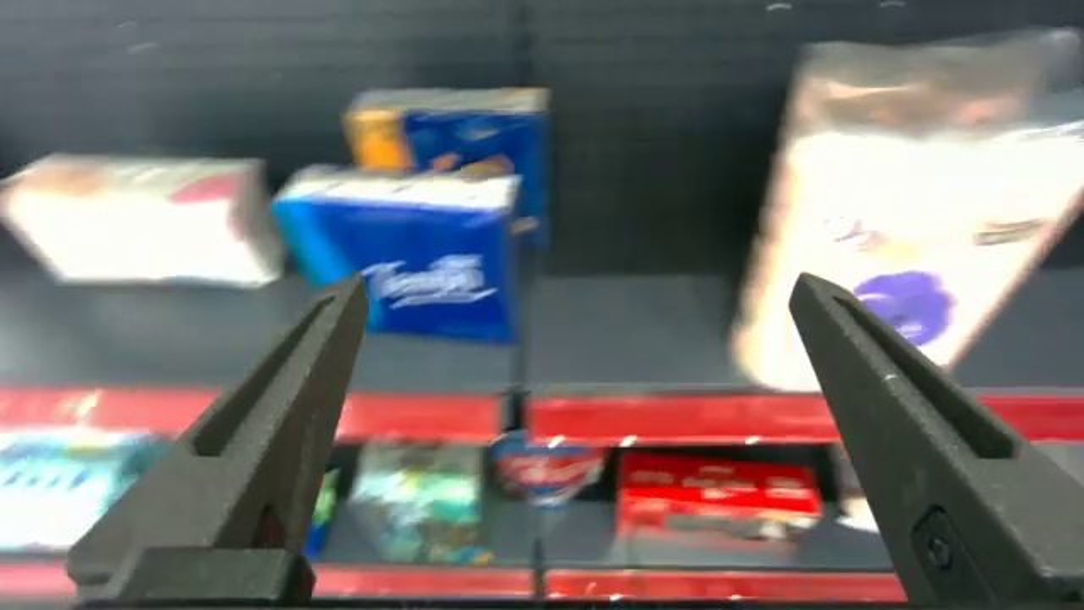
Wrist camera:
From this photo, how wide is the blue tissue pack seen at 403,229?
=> Around 16.8 cm
